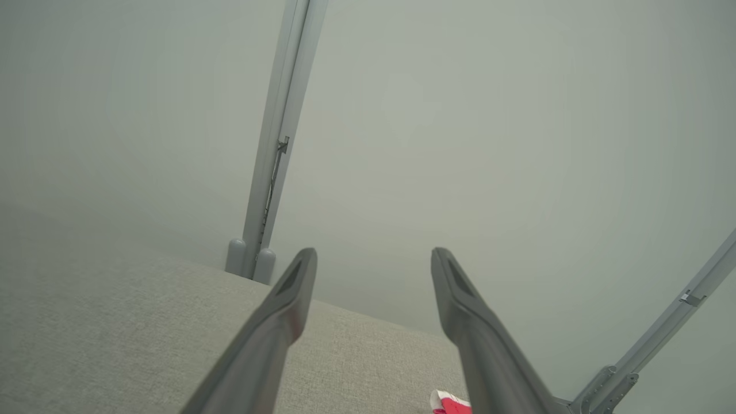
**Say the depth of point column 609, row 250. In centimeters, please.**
It's roughly 62.2 centimeters from the lens.

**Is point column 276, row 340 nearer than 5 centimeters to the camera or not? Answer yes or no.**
No.

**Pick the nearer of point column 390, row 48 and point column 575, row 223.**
I'd say point column 390, row 48.

